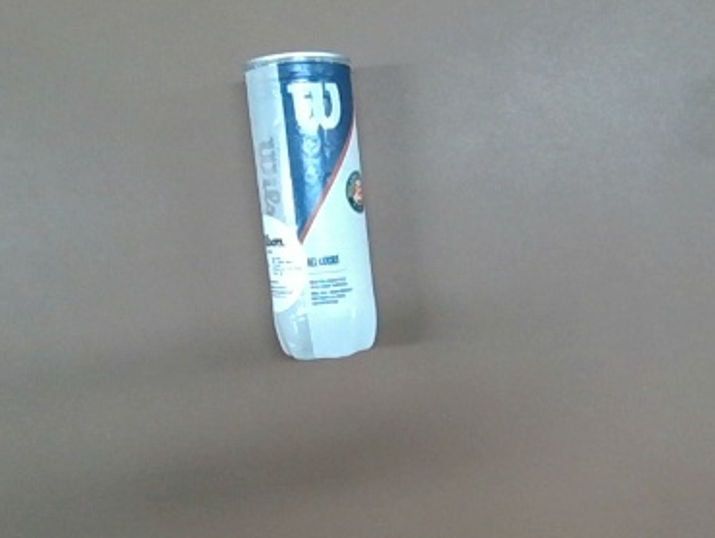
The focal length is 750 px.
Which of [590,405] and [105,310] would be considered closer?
[590,405]

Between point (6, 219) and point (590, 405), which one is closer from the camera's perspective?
point (590, 405)

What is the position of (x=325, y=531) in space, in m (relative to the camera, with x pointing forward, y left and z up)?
(0.619, 0.026, -0.220)

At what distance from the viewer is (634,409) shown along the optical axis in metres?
0.57

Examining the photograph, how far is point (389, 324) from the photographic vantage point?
59.5cm

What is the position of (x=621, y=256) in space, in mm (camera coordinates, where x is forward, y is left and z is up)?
(564, -205, 10)

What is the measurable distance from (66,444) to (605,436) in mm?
444

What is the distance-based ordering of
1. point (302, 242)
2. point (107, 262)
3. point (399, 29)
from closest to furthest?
point (302, 242) → point (399, 29) → point (107, 262)

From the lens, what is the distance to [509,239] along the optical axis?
0.58 meters

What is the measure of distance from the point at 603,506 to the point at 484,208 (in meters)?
0.26

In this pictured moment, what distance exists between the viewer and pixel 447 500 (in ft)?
1.97

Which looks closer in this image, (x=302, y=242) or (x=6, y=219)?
(x=302, y=242)

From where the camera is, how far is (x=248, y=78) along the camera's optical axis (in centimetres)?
53.2

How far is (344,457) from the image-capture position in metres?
0.61

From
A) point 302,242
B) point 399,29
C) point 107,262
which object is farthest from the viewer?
point 107,262

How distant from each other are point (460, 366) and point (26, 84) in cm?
39.5

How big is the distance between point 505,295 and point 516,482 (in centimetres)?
15.6

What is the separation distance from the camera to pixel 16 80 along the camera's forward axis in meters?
0.62

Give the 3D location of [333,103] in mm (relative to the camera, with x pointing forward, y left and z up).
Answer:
(519, 14, 109)

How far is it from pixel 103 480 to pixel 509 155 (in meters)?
0.43

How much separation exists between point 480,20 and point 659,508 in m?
0.41

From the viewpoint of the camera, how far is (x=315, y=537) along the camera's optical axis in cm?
62.1

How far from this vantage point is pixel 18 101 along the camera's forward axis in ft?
2.03
